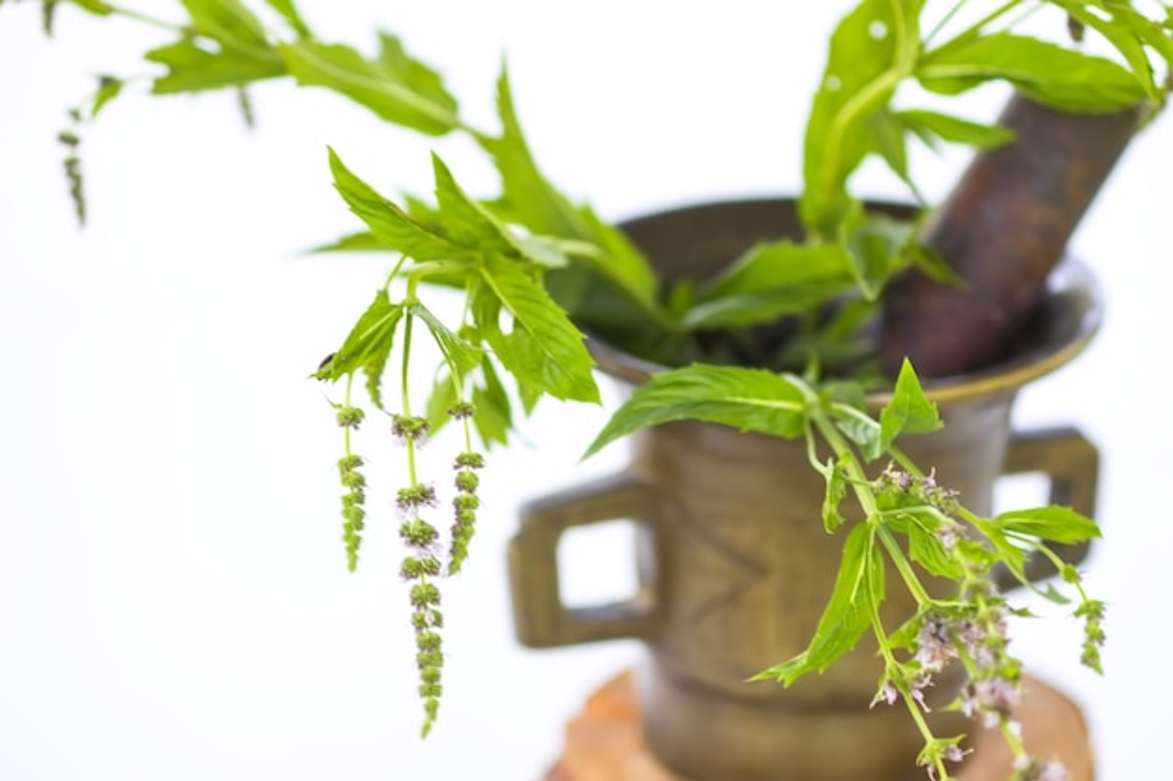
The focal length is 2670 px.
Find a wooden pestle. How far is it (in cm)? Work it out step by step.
Location: (1001, 240)
Edges: (892, 375), (1087, 117)
Size in pixels = √((1087 - 892)² + (375 - 117)²) = 323 px
True size ≈ 7.5 cm
Distance = focal length × true size / size in pixels = 2670 × 7.5 / 323 = 62.0 cm
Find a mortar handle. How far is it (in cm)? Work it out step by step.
Location: (544, 566)
Edges: (557, 645), (600, 478)
Size in pixels = √((600 - 557)² + (645 - 478)²) = 172 px
True size ≈ 4.1 cm
Distance = focal length × true size / size in pixels = 2670 × 4.1 / 172 = 63.6 cm
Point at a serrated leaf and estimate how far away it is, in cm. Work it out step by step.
Location: (561, 212)
Edges: (497, 88), (649, 308)
Size in pixels = √((649 - 497)² + (308 - 88)²) = 267 px
True size ≈ 6.2 cm
Distance = focal length × true size / size in pixels = 2670 × 6.2 / 267 = 62.0 cm
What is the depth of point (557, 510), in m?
0.625
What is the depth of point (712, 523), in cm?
61.3
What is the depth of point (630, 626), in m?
0.648
